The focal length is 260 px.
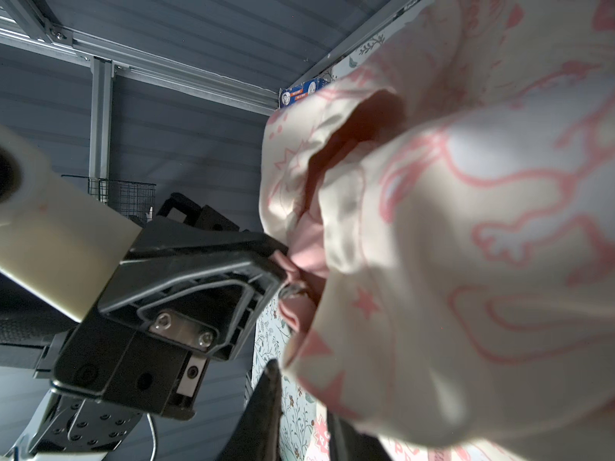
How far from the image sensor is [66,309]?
0.373 feet

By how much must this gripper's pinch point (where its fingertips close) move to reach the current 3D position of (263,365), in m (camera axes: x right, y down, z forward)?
(-0.117, 0.279, 0.586)

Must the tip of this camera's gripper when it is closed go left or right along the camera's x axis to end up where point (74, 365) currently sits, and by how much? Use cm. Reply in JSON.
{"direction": "left", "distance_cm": 8.7}

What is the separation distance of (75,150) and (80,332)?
2.010 ft

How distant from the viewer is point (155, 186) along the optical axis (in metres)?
0.59

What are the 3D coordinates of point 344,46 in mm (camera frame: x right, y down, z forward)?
(60, -281, 420)

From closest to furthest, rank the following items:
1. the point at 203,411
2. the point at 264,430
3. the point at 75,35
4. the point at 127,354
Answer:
the point at 264,430 < the point at 127,354 < the point at 75,35 < the point at 203,411

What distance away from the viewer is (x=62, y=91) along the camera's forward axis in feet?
1.67

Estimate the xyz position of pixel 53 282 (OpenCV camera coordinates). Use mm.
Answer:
(-106, 20, 108)

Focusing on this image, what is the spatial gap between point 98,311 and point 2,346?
109 mm

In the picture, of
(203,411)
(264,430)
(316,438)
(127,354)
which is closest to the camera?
(264,430)

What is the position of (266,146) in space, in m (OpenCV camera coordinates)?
(-0.018, -0.035, 0.116)

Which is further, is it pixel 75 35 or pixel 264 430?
pixel 75 35

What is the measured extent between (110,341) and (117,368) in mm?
11

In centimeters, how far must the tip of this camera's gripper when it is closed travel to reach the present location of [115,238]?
11.0

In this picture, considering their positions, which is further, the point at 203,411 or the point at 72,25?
the point at 203,411

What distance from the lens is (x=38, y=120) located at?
50.0cm

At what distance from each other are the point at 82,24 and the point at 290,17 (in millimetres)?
381

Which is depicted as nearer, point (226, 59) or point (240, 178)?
point (226, 59)

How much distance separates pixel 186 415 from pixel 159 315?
0.05 metres

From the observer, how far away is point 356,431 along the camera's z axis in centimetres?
6.3

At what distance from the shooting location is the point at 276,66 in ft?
1.77

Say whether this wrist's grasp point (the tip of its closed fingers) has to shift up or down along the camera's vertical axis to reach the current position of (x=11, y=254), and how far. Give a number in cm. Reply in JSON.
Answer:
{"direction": "up", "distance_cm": 4.1}

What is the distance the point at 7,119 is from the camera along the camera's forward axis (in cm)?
48.2

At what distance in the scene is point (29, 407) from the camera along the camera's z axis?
0.54 m

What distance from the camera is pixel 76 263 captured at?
113mm

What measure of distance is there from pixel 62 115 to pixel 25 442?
555 millimetres
